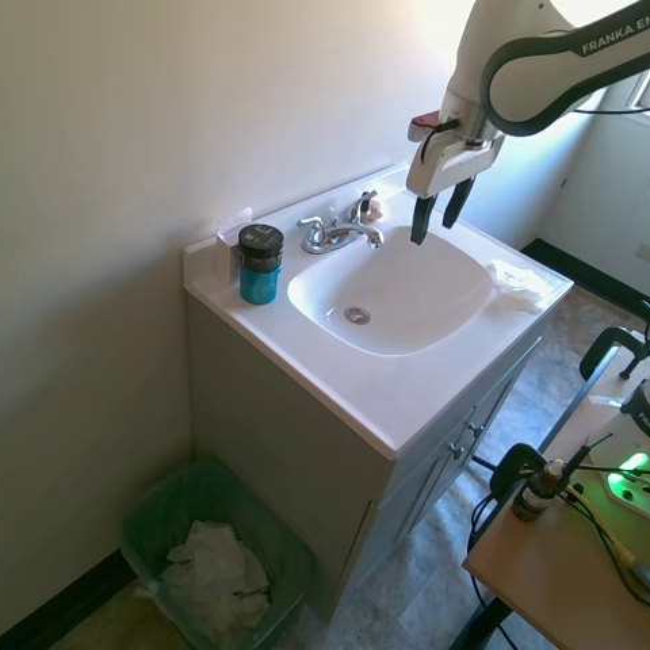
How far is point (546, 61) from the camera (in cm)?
53.8
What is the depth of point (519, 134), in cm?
59.7
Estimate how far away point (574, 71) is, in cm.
53.1
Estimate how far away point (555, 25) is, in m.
0.610
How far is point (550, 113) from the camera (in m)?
0.559
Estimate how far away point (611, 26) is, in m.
0.502
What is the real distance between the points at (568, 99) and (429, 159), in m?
0.185
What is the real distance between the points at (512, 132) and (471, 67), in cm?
12.3
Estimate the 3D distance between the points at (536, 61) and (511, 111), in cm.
5.2
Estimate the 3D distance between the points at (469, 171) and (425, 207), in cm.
8.7
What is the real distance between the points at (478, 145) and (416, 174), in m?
0.101
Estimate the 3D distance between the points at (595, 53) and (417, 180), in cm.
25.0
